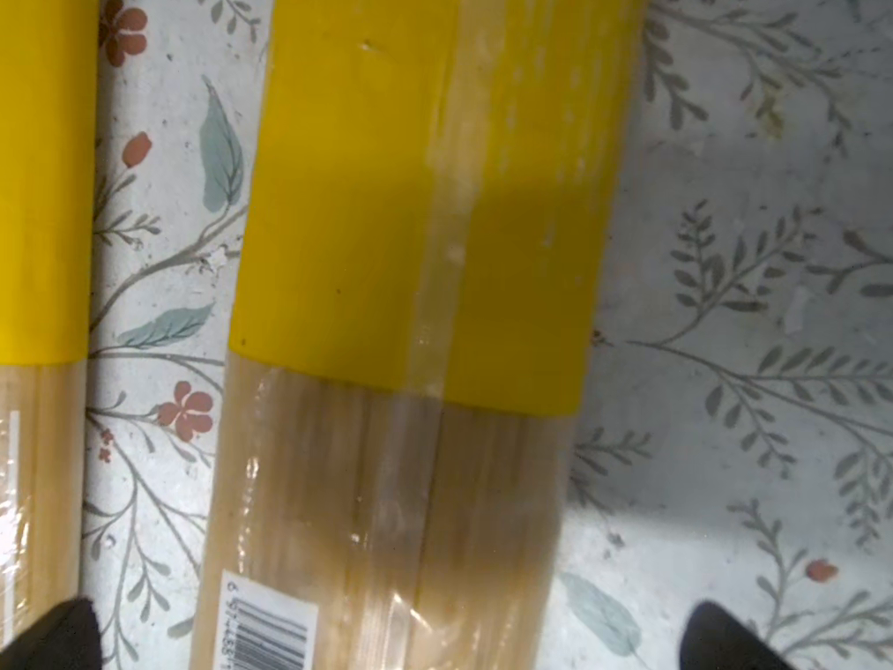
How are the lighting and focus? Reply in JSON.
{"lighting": "dim and uneven, with some glare", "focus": "slightly soft"}

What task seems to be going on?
Possibly picking up a wrapped pack

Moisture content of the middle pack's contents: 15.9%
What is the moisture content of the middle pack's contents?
The moisture content of the middle pack's contents is 15.9%.

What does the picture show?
Two clear-wrapped packs of thin, straw-coloured sticks or strands with yellow bands lie on a pale surface patterned with leaves and flowers, with dark gripper tips at the bottom edge.

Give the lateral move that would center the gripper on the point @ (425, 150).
Right: 0.9 cm.

